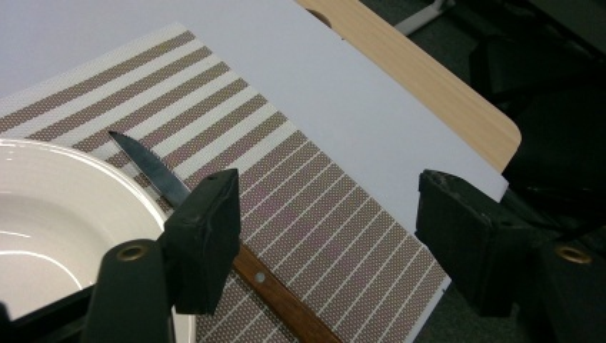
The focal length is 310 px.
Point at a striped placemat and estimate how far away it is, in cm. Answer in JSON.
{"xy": [159, 90], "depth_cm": 23.9}
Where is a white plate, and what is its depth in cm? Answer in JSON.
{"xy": [76, 209], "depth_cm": 16.6}
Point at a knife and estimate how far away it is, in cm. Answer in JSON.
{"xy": [308, 327], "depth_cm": 17.5}
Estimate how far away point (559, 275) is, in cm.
5.7
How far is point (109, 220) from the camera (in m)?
0.16
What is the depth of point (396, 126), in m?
0.27
